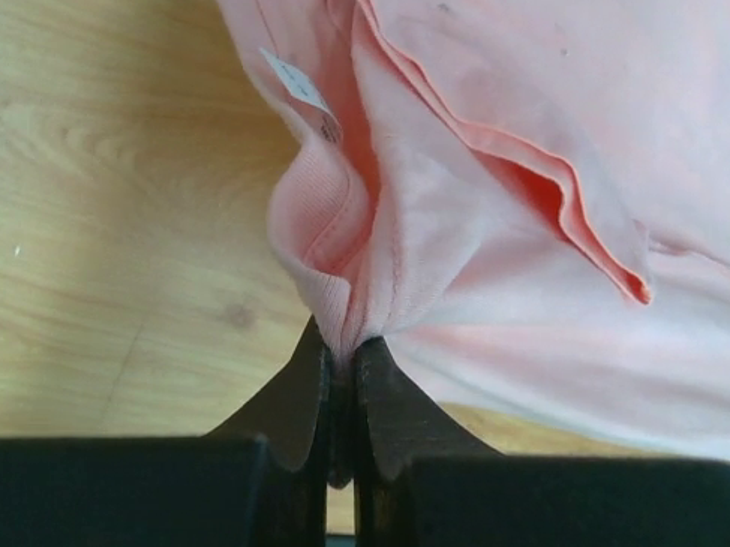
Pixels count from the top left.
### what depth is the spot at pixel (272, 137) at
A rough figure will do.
Around 25 cm.

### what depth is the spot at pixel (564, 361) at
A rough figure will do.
Around 31 cm.

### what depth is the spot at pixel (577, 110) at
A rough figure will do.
Around 31 cm.

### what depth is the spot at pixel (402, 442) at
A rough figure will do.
Around 7 cm.

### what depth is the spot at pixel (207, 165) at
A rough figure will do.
Around 24 cm.

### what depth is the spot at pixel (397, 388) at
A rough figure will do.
Around 10 cm.

